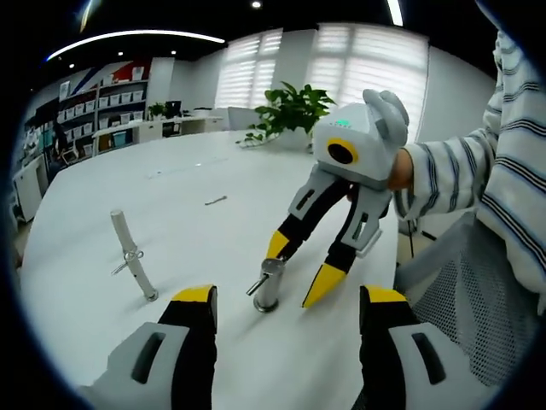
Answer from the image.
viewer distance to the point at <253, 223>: 303 mm
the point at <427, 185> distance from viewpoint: 163 mm
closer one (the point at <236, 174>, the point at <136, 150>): the point at <236, 174>
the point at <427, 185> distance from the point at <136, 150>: 971 mm
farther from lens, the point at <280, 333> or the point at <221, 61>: the point at <221, 61>
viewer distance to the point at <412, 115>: 1642 mm
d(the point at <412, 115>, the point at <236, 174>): 2363 mm
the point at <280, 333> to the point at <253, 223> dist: 190 mm
